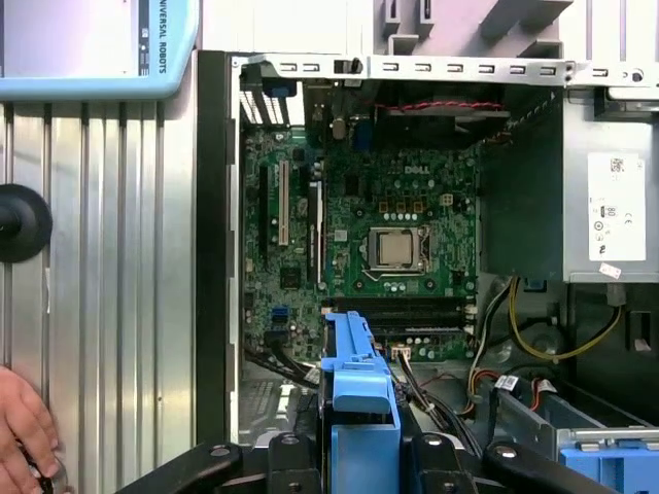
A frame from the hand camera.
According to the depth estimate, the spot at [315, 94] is 13 in from the camera.
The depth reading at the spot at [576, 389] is 15 in.
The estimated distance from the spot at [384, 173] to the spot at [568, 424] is 11 in.
